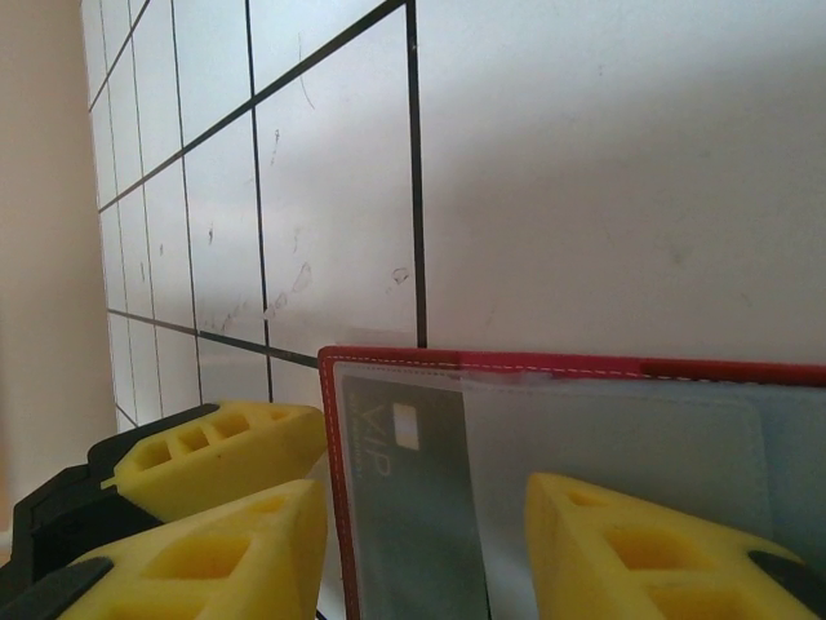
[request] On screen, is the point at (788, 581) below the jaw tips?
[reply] yes
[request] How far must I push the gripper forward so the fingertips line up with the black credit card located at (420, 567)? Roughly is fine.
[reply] 0.02 m
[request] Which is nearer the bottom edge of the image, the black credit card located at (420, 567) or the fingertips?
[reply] the black credit card located at (420, 567)
